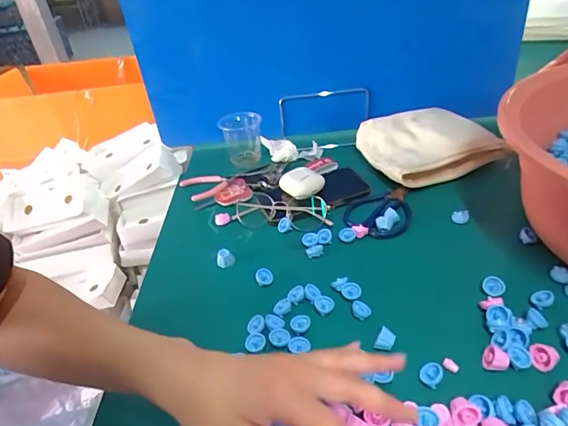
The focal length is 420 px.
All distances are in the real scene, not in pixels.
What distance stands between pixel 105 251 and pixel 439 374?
27.38 inches

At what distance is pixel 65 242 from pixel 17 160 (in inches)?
22.93

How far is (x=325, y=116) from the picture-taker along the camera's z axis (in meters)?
0.762

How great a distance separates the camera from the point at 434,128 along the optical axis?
0.572 metres

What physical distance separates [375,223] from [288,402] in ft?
0.970

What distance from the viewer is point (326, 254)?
0.486 metres

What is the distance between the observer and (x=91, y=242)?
2.741ft

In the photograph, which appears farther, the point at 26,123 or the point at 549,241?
the point at 26,123

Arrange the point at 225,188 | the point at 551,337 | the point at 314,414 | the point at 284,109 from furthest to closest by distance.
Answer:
the point at 284,109
the point at 225,188
the point at 551,337
the point at 314,414

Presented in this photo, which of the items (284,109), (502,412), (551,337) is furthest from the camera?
(284,109)

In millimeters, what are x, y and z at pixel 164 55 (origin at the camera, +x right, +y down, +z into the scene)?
(-183, -240, 642)

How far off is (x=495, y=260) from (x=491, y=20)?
1.480ft

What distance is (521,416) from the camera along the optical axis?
311 mm

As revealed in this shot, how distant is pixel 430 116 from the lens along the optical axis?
1.938 feet

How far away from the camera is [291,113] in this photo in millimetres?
735

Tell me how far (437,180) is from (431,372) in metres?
0.298

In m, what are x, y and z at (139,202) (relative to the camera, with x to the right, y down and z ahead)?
(-0.295, -0.022, 0.860)

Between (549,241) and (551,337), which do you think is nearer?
(551,337)

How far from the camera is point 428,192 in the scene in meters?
0.555

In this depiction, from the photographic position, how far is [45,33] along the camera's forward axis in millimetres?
1989

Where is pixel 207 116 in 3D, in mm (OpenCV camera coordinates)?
(-126, -158, 691)

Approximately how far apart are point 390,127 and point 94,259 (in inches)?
24.42
